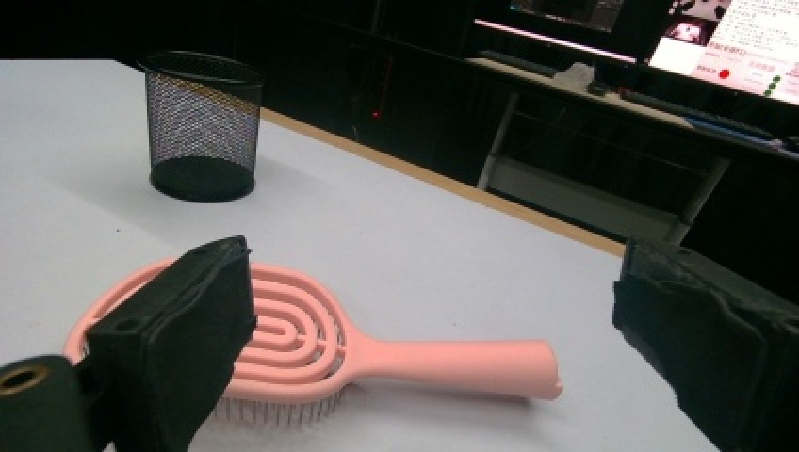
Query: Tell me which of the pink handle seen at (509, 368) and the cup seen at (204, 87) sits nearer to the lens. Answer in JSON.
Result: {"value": "pink handle"}
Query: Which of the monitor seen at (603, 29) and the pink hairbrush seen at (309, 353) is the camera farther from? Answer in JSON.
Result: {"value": "monitor"}
